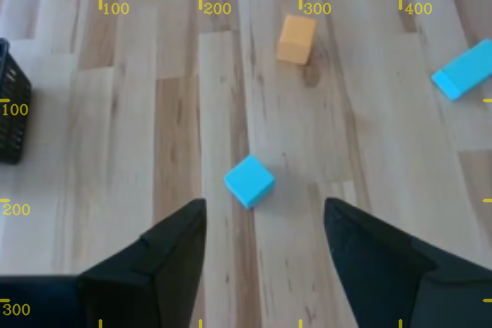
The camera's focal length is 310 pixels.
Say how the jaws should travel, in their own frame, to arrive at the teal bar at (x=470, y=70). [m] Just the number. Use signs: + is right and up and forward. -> 0.194, 0.040, 0.186
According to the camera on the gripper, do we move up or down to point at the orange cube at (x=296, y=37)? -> up
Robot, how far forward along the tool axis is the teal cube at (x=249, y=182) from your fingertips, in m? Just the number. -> 0.124
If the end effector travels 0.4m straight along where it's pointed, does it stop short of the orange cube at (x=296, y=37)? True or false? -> False
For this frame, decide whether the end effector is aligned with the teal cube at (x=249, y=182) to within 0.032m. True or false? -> False
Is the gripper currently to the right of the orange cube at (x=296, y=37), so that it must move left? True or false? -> False
